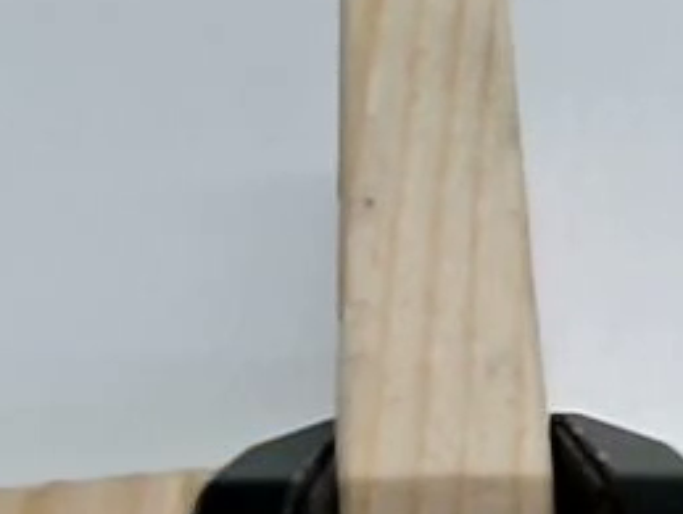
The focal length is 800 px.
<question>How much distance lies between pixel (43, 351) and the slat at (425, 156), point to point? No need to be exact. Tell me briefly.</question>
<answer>That's roughly 7 centimeters.</answer>
